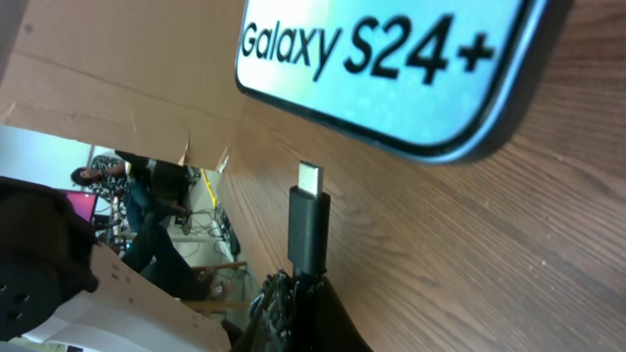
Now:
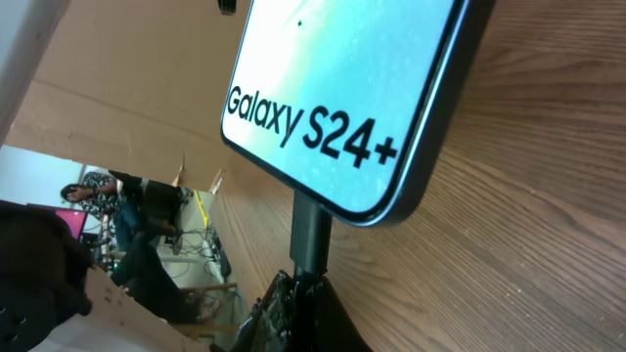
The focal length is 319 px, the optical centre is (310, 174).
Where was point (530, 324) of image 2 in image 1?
[555, 297]
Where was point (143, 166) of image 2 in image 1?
[148, 145]
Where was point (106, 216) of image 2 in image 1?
[116, 198]
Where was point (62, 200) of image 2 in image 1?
[72, 184]
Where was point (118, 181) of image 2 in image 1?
[126, 163]
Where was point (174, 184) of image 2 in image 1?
[181, 163]
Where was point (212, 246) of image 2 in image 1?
[221, 226]
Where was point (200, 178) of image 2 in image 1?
[206, 157]
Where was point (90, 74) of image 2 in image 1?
[89, 50]
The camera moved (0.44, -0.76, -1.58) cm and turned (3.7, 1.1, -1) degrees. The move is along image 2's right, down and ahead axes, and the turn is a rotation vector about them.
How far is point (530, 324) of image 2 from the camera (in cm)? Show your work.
Match in image 1: (555, 297)
Lens distortion: small
With the camera's turn undone = (555, 297) rotated by (-3.7, -1.1, 1) degrees = (550, 324)
Disparity in x = 550 − 530 = 20 px
Pixels from centre = 550 − 310 = 240 px
Depth = (focal length × move right − pixels from centre × move ahead) / disparity = (319 × 0.44 − 240 × (-1.58)) / 20 = (140.36 − (-379.2)) / 20 = 519.56 / 20 = 26.0 cm
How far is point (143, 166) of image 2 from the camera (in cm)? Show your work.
Match in image 1: (148, 145)
Lens distortion: small
With the camera's turn undone = (148, 145) rotated by (-3.7, -1.1, 1) degrees = (141, 163)
Disparity in y = 163 − 166 = -3 px, too small to triangulate
Depth by eye ≈ 77.4 cm
